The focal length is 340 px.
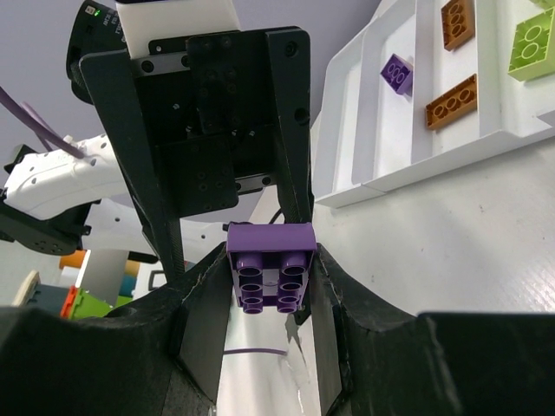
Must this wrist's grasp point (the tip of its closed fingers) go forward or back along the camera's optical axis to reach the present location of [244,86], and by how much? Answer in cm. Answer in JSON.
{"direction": "forward", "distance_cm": 2.3}

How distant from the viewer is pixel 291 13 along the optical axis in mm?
615

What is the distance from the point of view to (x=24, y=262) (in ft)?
8.646

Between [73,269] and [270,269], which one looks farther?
[73,269]

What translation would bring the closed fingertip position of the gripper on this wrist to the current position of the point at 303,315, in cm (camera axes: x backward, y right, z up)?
(-38.6, 3.6, -15.3)

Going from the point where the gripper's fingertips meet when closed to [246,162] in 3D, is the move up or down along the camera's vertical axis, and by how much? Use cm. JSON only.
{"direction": "up", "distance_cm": 4.4}

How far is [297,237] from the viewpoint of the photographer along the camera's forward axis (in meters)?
0.124

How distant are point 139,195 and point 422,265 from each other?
0.303 meters

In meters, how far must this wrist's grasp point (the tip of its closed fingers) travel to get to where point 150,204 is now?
0.061

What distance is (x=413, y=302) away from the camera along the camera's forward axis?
1.181 ft

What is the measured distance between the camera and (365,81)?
0.505 meters

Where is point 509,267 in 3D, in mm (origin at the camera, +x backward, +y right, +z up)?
(-279, 186, -51)

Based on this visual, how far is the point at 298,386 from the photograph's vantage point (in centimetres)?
52.2

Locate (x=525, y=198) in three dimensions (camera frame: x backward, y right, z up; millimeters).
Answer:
(-280, 201, 7)

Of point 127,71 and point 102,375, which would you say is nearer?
point 102,375

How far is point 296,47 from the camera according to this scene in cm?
16.1

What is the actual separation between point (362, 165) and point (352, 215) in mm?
78

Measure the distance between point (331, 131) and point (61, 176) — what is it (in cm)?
40.6

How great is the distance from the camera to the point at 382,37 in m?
0.523

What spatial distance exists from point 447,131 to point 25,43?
2.189 ft

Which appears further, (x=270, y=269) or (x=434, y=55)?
(x=434, y=55)

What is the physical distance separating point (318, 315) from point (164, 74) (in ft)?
0.449

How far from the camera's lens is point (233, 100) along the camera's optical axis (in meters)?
0.175

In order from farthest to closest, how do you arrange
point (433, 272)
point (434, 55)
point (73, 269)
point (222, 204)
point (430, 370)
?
point (73, 269) > point (434, 55) > point (433, 272) > point (222, 204) > point (430, 370)

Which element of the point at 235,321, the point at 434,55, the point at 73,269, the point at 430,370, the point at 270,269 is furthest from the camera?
the point at 73,269

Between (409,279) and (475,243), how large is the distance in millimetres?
86

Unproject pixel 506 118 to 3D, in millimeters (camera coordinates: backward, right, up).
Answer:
(-309, 204, 81)
